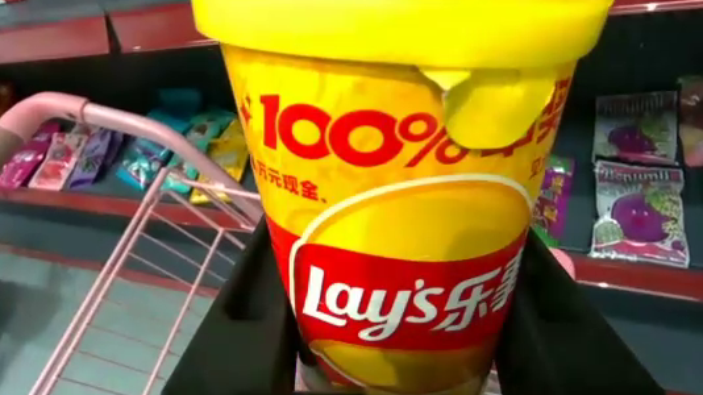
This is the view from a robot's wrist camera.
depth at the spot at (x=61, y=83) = 113.8cm.
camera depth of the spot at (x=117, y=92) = 108.2cm.
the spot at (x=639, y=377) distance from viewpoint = 6.2cm.
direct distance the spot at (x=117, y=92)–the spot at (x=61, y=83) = 19.8cm.
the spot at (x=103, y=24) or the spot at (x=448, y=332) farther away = The spot at (x=103, y=24).
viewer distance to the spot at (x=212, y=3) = 5.4cm.
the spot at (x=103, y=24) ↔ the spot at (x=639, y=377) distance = 53.6cm.
